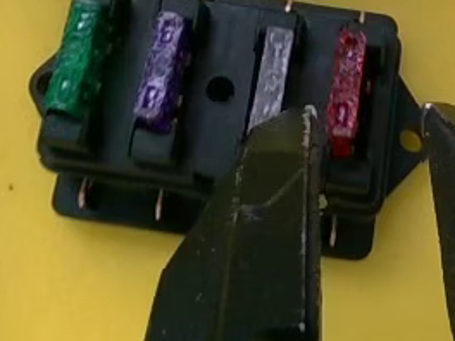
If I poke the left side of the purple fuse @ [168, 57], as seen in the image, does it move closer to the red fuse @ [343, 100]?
yes
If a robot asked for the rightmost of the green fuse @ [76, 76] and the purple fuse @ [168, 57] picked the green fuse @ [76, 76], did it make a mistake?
yes
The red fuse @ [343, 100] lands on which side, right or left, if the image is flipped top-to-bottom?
right
